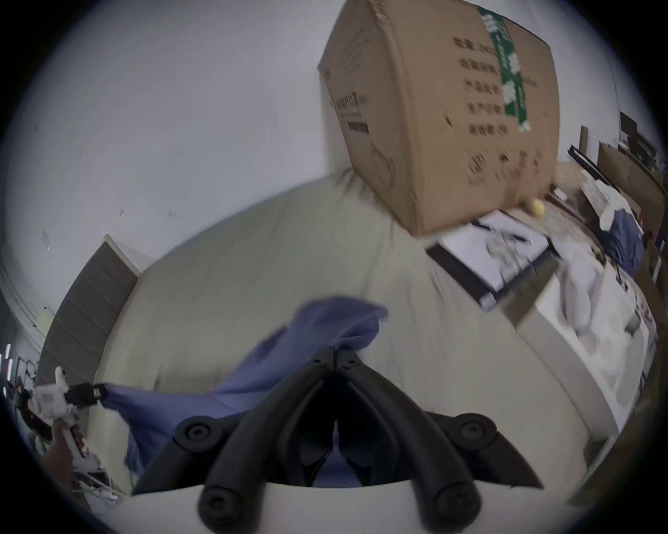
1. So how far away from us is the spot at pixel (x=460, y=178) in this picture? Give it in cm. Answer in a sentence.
In this image, the depth of the spot at pixel (x=460, y=178) is roughly 31 cm.
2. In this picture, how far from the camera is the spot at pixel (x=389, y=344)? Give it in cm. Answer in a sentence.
The camera is separated from the spot at pixel (x=389, y=344) by 25 cm.
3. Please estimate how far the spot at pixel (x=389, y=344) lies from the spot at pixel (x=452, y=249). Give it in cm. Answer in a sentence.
The spot at pixel (x=452, y=249) lies at a distance from the spot at pixel (x=389, y=344) of about 21 cm.
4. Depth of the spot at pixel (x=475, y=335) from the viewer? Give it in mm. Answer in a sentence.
The spot at pixel (x=475, y=335) appears at a camera distance of 220 mm.
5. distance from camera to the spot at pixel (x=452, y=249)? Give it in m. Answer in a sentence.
The spot at pixel (x=452, y=249) sits 0.33 m from the camera.
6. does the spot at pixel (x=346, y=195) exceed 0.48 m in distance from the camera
yes
